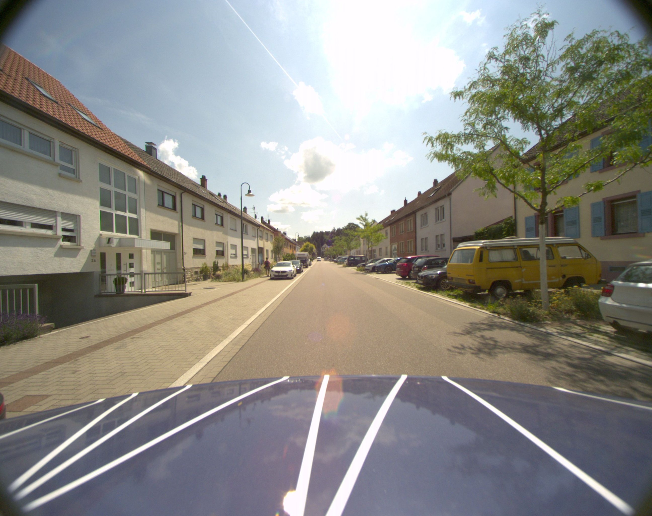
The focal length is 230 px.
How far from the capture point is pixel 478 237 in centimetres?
1792

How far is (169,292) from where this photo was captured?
12.2 metres

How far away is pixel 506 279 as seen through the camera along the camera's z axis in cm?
740

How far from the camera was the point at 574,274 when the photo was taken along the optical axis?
7487 mm

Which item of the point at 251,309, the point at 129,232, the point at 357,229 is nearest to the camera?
the point at 251,309

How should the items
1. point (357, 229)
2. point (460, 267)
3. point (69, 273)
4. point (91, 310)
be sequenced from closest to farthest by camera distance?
point (460, 267) < point (69, 273) < point (91, 310) < point (357, 229)

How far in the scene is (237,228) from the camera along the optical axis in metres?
26.0

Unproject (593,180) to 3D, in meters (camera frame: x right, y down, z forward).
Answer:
(12.04, -3.61, 10.37)

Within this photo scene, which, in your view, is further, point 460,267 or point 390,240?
point 390,240

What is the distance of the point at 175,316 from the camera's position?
699 centimetres

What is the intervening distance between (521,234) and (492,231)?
223 cm

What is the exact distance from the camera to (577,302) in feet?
18.4

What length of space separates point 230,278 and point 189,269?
116 inches

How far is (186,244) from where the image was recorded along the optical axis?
16487 mm

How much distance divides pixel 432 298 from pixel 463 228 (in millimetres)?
15608

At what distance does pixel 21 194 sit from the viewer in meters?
7.57

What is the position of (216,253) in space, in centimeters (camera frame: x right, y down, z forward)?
(-1013, -63, 2091)

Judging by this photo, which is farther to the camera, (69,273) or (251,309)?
(69,273)

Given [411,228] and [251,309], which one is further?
[411,228]

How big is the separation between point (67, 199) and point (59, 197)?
0.24 metres

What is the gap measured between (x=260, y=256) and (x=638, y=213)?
35.2 meters

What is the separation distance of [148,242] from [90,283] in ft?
8.87

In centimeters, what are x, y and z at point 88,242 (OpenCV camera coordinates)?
(-1014, -77, 971)
